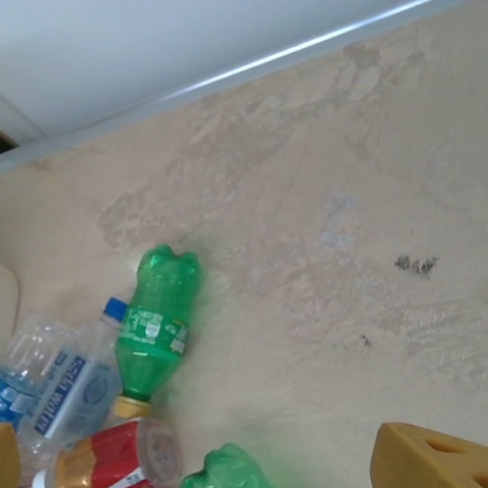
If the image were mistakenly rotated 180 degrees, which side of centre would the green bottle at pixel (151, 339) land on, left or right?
right
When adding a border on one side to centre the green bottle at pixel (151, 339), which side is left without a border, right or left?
right
